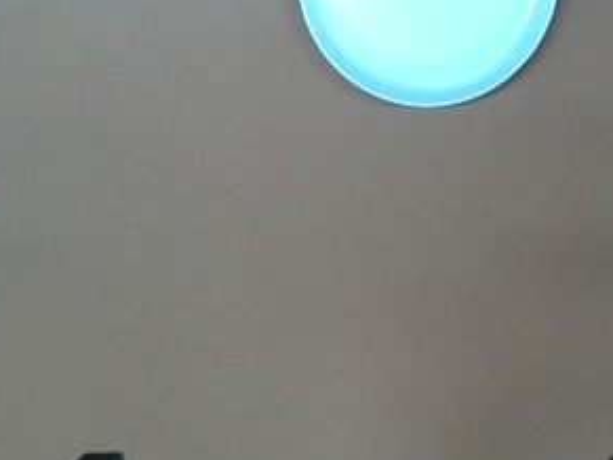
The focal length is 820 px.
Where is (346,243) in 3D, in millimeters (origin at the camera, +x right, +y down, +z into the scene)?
(33, 10, 643)

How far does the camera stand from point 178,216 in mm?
663

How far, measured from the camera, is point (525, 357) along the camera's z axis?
0.64 m

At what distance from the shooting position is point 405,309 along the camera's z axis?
0.65 metres

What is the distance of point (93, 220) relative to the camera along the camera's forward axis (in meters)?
0.68

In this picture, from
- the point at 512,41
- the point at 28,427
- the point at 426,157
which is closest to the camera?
the point at 512,41

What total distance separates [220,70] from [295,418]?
0.948ft

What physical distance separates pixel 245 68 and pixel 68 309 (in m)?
0.25

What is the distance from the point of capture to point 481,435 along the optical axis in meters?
0.66

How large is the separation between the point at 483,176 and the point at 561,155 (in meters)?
0.06

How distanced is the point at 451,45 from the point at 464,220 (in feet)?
0.44

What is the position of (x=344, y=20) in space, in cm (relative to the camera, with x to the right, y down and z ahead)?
(2.8, -15.2, 58.9)

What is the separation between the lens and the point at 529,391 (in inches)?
25.45

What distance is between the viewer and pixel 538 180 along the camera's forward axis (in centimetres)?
60.1

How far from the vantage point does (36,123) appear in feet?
2.18

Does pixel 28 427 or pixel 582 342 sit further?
pixel 28 427

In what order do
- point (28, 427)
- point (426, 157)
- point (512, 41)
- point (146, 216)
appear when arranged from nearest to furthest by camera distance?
point (512, 41) → point (426, 157) → point (146, 216) → point (28, 427)

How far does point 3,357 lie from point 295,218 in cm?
28.0

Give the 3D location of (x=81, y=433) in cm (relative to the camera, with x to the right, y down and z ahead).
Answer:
(-18.8, 17.1, 73.0)

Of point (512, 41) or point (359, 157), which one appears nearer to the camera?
point (512, 41)

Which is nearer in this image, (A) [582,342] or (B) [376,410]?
(A) [582,342]

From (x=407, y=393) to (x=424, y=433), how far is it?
38 mm

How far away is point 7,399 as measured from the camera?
73.4 cm
